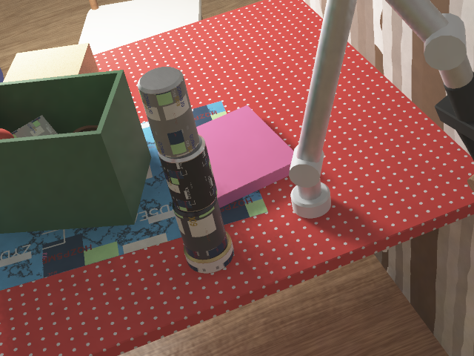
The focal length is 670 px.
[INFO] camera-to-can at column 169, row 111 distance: 0.95 m
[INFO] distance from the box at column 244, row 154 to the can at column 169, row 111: 0.42 m
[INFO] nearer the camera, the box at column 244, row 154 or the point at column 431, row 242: The box at column 244, row 154
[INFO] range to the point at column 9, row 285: 1.22 m
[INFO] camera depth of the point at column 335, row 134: 1.39 m
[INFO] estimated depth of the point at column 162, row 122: 0.96 m
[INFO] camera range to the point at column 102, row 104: 1.34 m
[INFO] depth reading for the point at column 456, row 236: 1.46 m
